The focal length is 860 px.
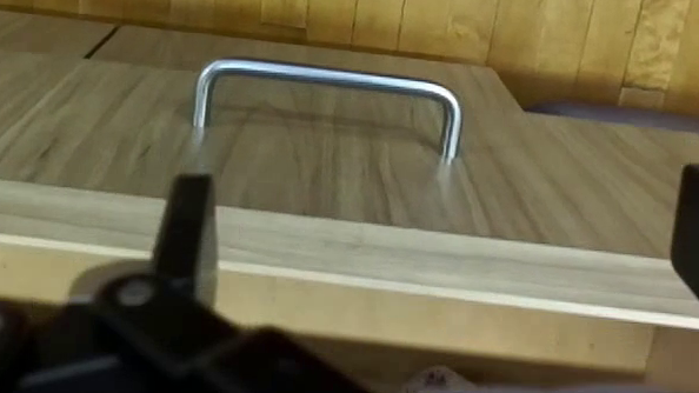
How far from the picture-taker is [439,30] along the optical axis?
3.638ft

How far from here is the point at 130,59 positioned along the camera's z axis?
2.781 feet

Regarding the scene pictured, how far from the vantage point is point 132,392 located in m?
0.115

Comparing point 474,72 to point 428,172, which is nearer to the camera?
point 428,172

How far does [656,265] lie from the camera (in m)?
0.299

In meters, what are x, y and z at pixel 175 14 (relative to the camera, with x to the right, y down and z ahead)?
(-0.222, -0.233, 1.076)

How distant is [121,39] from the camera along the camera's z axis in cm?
91.3

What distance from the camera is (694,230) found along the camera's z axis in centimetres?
16.1

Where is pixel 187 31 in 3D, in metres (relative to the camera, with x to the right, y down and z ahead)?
(-0.208, -0.213, 1.083)

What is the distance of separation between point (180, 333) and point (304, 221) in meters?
0.178

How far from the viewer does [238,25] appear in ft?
3.568

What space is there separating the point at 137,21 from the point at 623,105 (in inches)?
25.42

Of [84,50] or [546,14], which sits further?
[546,14]

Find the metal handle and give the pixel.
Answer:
[334,77]

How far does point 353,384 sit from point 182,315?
0.028 meters

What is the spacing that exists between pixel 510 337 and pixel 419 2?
2.412 feet

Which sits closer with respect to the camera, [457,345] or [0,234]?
[0,234]

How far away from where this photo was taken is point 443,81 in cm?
94.9
